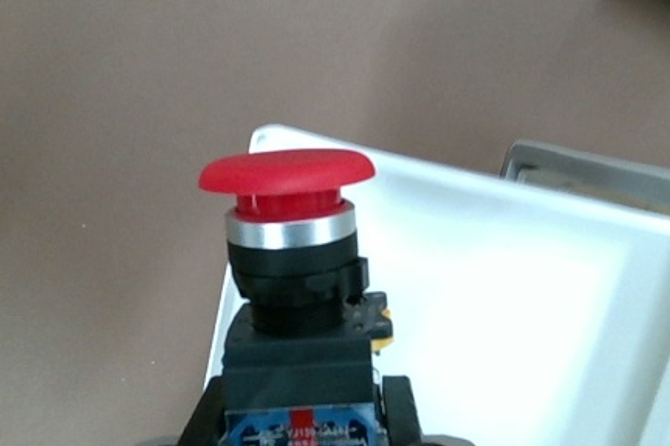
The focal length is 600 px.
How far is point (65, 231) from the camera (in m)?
0.408
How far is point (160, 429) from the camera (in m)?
0.439
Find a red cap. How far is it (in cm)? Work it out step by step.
Pixel: (285, 185)
Endpoints: (206, 190), (358, 181)
Size in the image = sqrt((358 - 206)^2 + (190 - 181)^2) = 152 px
Actual size ≈ 3.3 cm
Depth = focal length * actual size / size in the image = 600 * 3.3 / 152 = 13.0 cm
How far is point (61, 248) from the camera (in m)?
0.410
